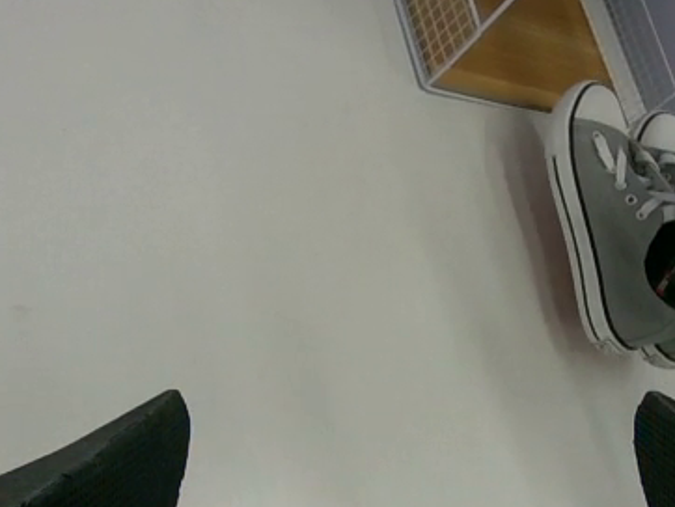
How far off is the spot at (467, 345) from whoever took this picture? ~555 mm
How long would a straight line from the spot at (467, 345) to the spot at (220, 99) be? ~252 mm
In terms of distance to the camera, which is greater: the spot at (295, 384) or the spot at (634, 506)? the spot at (634, 506)
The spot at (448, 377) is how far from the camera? ~530 mm
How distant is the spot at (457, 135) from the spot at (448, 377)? ~237 mm
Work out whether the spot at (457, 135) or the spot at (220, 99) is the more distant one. the spot at (457, 135)
